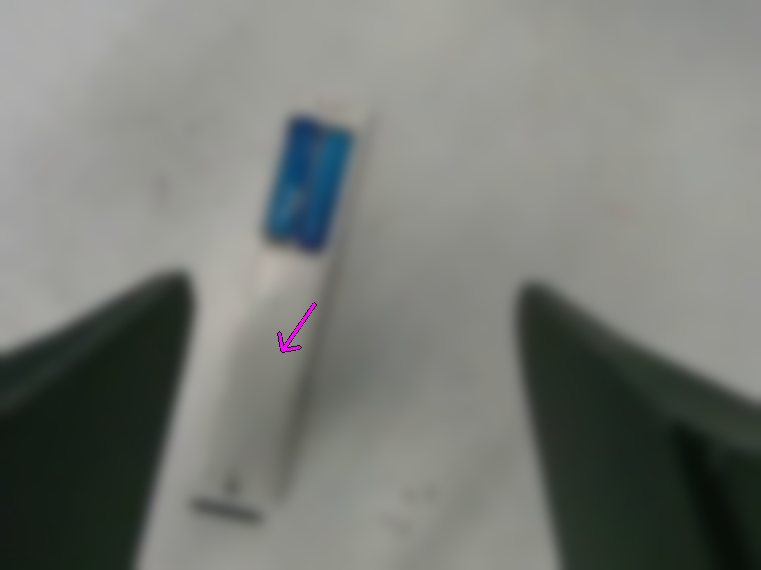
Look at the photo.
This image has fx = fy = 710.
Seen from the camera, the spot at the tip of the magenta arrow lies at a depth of 24.0cm.
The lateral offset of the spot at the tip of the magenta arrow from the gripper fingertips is 2.7cm left.
